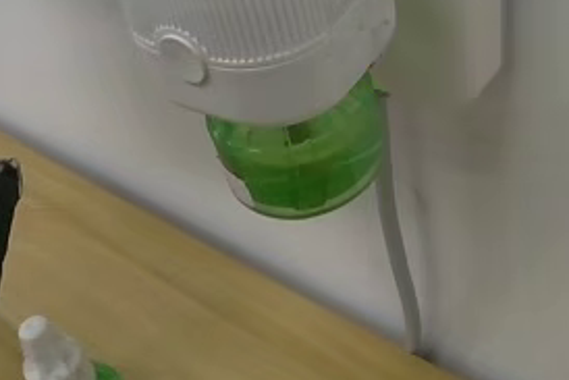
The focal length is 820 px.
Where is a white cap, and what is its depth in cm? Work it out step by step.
Pixel: (59, 372)
Edge pixels: (26, 375), (80, 348)
Span in the image = √((80 − 26)² + (375 − 348)²) = 60 px
Actual span ≈ 2.5 cm
Depth = focal length × actual span / span in the image = 820 × 2.5 / 60 = 34.2 cm
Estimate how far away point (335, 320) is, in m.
0.396
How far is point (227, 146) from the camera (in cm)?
19.7
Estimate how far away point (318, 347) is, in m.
0.385
